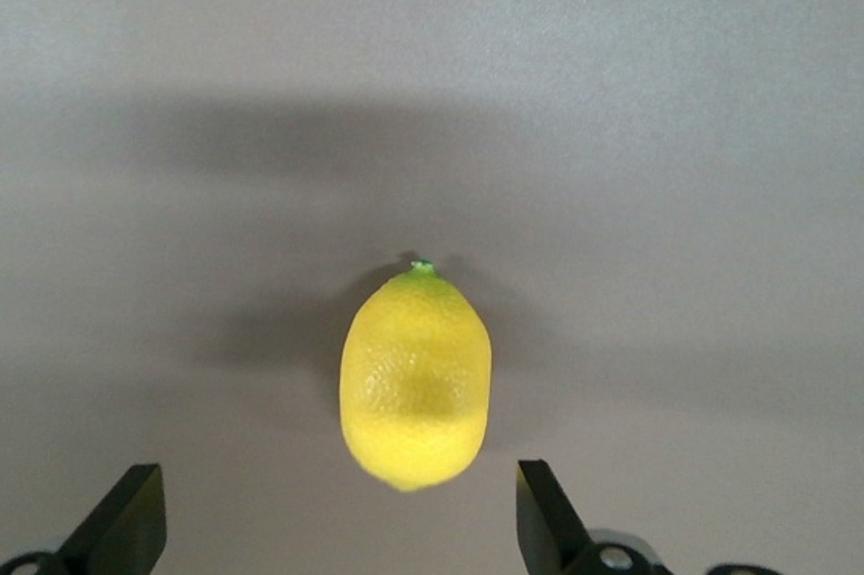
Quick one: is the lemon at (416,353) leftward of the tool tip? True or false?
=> false
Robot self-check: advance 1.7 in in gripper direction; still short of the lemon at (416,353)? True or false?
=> true
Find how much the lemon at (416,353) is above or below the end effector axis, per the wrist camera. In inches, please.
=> 0.5 up
